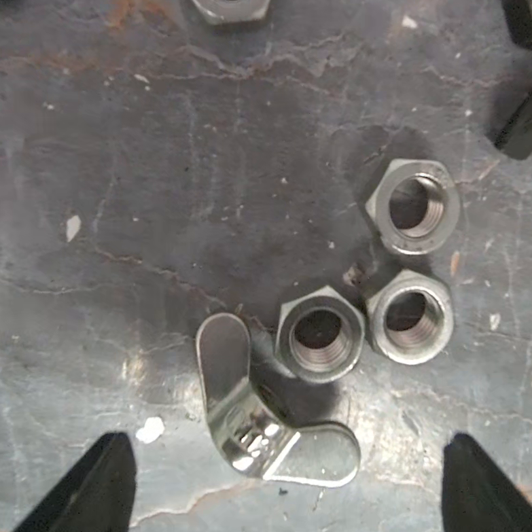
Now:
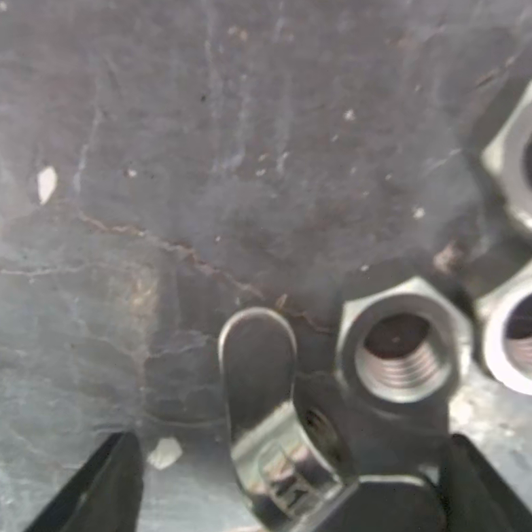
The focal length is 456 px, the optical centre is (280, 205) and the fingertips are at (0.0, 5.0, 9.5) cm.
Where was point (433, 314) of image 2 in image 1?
[339, 310]
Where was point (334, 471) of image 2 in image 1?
[281, 422]
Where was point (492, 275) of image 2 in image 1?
[378, 285]
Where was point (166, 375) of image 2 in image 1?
[154, 367]
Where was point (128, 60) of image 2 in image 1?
[135, 143]
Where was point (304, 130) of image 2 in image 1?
[254, 190]
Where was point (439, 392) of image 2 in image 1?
[349, 369]
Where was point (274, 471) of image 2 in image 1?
[237, 425]
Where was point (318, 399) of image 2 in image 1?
[265, 379]
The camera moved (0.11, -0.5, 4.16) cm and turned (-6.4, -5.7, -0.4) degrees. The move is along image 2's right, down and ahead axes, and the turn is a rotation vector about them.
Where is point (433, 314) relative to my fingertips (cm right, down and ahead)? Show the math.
Match in image 1: (339, 310)
Lens distortion: small
Without the rotation = (339, 310) rotated by (6.4, 5.7, 0.4) degrees = (384, 259)
Disparity in y = 259 − 314 = -55 px
Pixels from centre = 259 − 205 = 54 px
Depth = (focal length × move down − pixels from centre × move ahead) ÷ disparity = (456 × (-0.5) − 54 × 4.16) ÷ (-55) = (-228 − 224.64) ÷ (-55) = -452.64 ÷ (-55) = 8.2 cm
Right of the camera ≈ 2.8 cm
Down from the camera ≈ 1.8 cm
From the fingertips = (right, down, depth) − fingertips = (2.8, 1.8, 8.2) − (0.0, 5.0, 9.5) = (2.8, -3.2, -1.3) cm
Is that point where the fingertips would close? no
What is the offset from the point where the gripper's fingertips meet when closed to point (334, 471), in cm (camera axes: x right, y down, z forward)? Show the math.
Match in image 1: (281, 422)
Lens distortion: small
Without the rotation = (281, 422) rotated by (6.4, 5.7, 0.4) degrees = (324, 363)
Disparity in y = 363 − 471 = -108 px
Pixels from centre = 363 − 205 = 158 px
Depth = (focal length × move down − pixels from centre × move ahead) ÷ disparity = (456 × (-0.5) − 158 × 4.16) ÷ (-108) = (-228 − 657.28) ÷ (-108) = -885.28 ÷ (-108) = 8.2 cm
Right of the camera ≈ 1.0 cm
Down from the camera ≈ 4.5 cm
From the fingertips = (right, down, depth) − fingertips = (1.0, 4.5, 8.2) − (0.0, 5.0, 9.5) = (1.0, -0.5, -1.3) cm
Is that point where the fingertips would close? maybe
